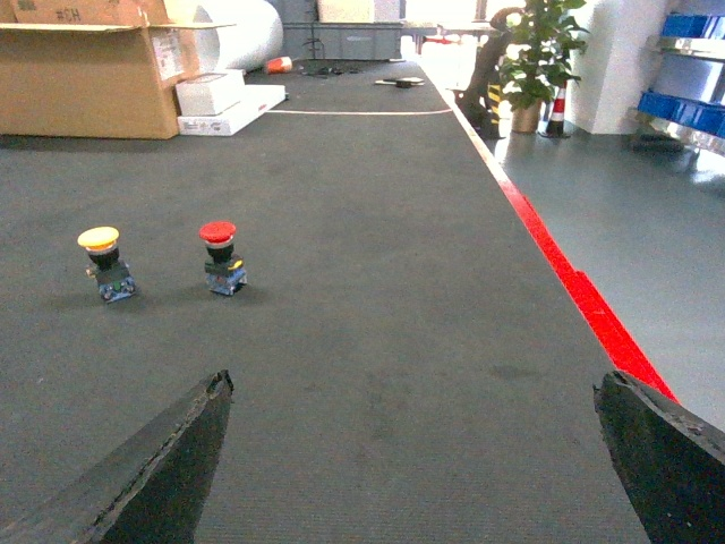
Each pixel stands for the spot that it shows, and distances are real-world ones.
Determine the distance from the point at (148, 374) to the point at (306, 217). 0.386 m.
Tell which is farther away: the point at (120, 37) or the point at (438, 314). The point at (120, 37).
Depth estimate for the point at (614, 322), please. 0.495 m.
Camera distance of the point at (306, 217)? 0.732 m.
